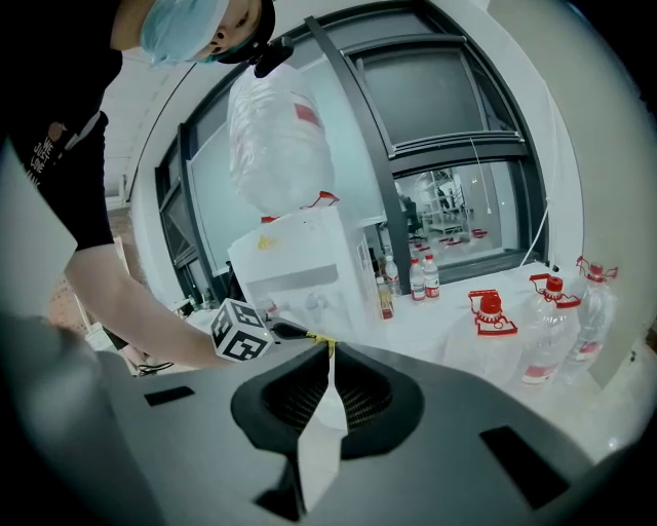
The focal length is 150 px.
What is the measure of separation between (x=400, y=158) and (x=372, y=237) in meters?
0.528

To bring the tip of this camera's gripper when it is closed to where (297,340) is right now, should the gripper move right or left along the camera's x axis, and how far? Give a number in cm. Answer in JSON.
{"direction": "left", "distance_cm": 6.2}

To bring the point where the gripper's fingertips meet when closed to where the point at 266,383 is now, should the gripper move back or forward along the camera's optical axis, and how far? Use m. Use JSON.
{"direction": "back", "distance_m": 0.057}

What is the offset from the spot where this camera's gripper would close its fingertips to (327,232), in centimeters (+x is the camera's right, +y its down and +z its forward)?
(0.2, -10.2, 15.6)

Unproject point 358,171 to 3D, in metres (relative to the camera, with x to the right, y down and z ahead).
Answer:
(0.157, -0.508, 0.790)

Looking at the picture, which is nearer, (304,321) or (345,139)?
(304,321)

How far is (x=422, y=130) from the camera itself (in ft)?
1.981

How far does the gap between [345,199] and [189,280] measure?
239.7cm

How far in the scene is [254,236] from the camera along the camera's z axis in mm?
315

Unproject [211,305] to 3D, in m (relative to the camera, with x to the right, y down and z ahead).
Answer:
(-1.482, 0.551, 1.620)

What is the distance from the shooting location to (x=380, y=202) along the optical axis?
81.3 cm

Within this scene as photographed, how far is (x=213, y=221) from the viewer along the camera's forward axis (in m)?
1.285

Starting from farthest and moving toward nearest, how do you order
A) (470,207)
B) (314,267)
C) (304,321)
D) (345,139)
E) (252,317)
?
(470,207), (345,139), (304,321), (314,267), (252,317)

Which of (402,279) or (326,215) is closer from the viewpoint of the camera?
(326,215)

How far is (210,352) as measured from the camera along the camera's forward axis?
17.8 cm

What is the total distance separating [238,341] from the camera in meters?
0.194

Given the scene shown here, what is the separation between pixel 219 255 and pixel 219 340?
1.538 meters

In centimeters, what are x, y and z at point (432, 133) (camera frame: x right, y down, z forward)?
(53.9, -68.0, 58.9)

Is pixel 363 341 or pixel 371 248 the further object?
pixel 371 248

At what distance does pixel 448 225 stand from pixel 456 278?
633mm

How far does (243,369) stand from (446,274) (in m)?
1.037

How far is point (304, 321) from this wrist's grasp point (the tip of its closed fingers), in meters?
0.288

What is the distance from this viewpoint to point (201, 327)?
1213 millimetres

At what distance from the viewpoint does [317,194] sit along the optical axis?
36.6 cm

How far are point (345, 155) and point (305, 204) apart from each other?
642 millimetres

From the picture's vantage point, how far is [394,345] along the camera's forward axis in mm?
511

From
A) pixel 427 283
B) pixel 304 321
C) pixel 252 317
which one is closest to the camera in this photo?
pixel 252 317
